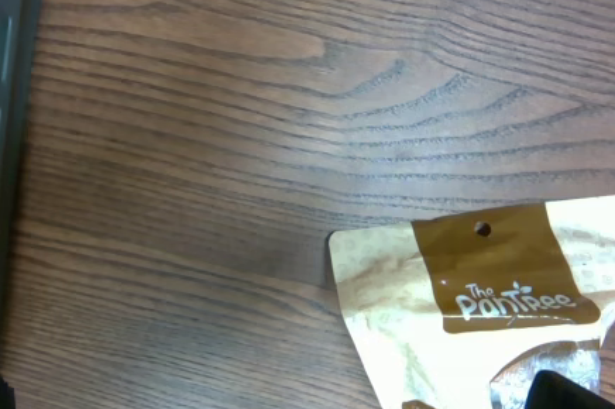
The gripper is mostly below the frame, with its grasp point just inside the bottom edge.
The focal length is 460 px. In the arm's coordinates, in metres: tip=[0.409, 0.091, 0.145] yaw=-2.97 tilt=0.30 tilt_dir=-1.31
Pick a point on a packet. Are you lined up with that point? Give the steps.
Packet: pixel (487, 294)
Going straight down, the gripper lands at: (264, 256)
Gap right in the image ≈ 0.105 m
Gap up in the image ≈ -0.010 m
Image right, in the arm's axes = (cos(yaw), sin(yaw)) = (cos(-2.97), sin(-2.97)) = (-0.985, -0.171)
Image up, in the arm's axes = (-sin(yaw), cos(yaw)) = (0.171, -0.985)
Move = gap right × image right + gap up × image up = 0.105 × (-0.985, -0.171) + (-0.010) × (0.171, -0.985) = (-0.105, -0.008) m
Goal = tip + move = (0.409, 0.091) + (-0.105, -0.008) = (0.304, 0.083) m
Distance to move = √((-0.105)² + (-0.008)²) = 0.105 m
Lined up (within 0.02 m)? 0.105 ≥ 0.02, so no
